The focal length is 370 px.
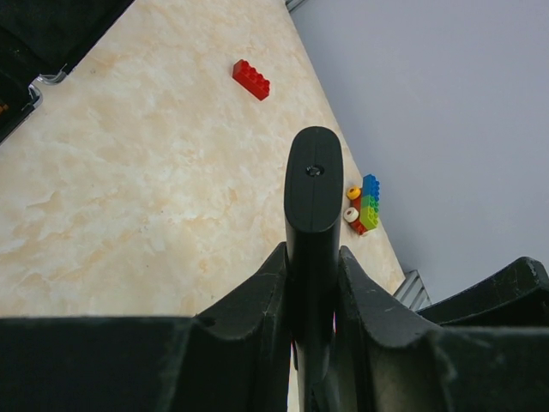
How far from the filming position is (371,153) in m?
0.88

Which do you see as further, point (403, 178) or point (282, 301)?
point (403, 178)

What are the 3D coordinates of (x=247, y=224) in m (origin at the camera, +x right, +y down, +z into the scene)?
(-0.034, 0.024, 0.493)

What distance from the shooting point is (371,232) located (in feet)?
2.50

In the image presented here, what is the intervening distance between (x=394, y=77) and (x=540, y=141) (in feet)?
1.09

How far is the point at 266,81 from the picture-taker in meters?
0.62

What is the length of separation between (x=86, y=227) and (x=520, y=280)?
32.9cm

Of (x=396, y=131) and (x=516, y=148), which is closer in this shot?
(x=516, y=148)

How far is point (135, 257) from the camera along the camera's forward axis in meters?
0.36

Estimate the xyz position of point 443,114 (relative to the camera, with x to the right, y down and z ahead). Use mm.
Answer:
(368, -199, 770)

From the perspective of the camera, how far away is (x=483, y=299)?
0.18 m

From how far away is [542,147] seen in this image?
2.210ft

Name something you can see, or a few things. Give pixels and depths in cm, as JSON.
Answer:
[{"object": "remote control", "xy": [314, 189], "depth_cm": 9.8}]

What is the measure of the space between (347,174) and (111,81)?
1.664 ft

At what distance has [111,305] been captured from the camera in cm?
32.8

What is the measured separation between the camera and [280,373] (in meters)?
0.11

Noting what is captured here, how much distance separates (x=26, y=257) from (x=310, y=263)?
278 millimetres

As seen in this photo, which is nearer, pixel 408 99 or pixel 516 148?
pixel 516 148
